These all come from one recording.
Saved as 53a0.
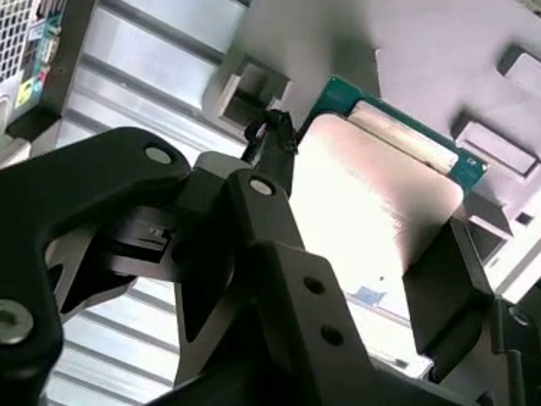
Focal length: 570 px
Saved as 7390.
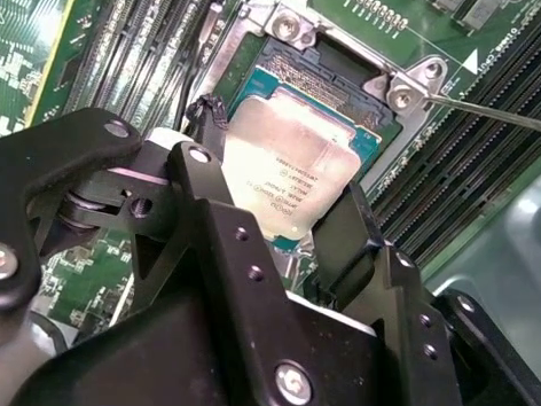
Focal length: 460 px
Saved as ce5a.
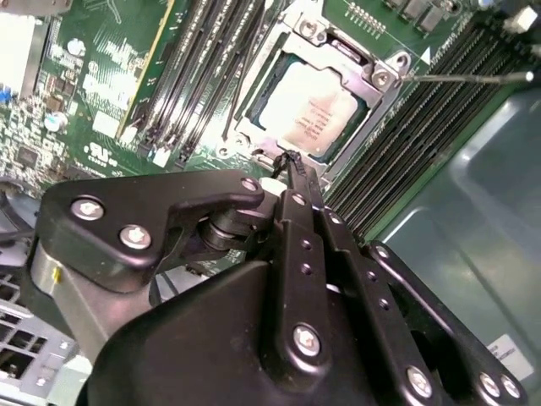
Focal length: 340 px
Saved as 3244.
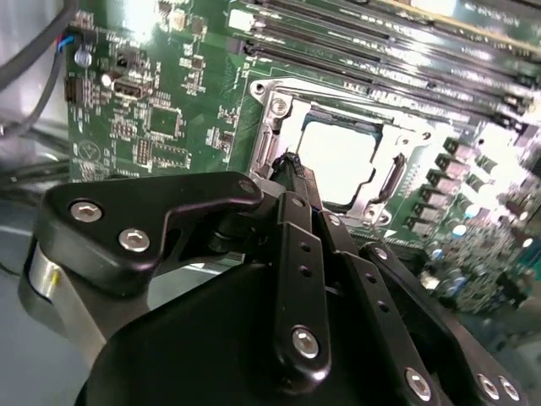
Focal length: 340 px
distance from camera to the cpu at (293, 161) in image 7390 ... 5.6 inches
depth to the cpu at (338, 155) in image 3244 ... 7.2 inches
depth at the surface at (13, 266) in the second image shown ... 2.3 inches
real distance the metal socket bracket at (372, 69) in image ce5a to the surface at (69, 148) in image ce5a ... 7.2 inches
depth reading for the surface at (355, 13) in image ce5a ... 6.5 inches
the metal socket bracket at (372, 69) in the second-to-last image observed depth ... 7.0 inches
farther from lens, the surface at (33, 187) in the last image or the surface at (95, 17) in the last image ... the surface at (33, 187) in the last image
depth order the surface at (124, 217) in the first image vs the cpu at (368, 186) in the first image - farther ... the cpu at (368, 186) in the first image
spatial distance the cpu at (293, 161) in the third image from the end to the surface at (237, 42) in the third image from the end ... 1.8 inches
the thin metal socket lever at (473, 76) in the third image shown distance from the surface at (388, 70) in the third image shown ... 1.8 inches
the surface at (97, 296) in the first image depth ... 4.2 inches
